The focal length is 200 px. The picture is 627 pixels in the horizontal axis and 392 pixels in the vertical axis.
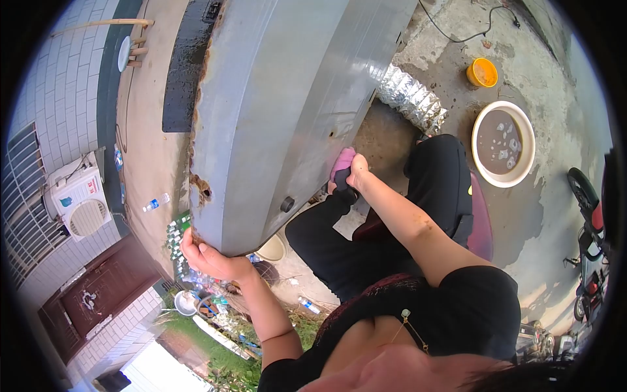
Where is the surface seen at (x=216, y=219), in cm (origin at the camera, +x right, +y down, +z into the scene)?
(-10.5, 2.2, 20.8)

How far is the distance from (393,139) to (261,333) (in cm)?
85.4

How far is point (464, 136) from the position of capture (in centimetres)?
66.3

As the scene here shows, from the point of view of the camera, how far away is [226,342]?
192.3cm

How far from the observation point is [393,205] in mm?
387

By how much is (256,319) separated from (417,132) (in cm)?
86.7

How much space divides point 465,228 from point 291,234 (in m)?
0.534

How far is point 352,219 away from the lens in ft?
3.504

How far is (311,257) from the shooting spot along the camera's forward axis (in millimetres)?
626

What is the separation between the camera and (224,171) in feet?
0.558

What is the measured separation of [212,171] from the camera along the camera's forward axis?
0.575 feet

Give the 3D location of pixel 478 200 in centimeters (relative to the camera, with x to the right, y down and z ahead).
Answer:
(45.4, 0.2, 40.4)

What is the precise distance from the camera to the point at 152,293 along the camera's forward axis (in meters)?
2.381

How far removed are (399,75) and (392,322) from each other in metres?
0.741

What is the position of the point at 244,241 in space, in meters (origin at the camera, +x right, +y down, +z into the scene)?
(-0.090, 0.057, 0.261)

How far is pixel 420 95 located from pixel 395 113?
0.195 metres

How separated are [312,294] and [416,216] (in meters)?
1.420

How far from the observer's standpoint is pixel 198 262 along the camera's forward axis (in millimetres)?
239
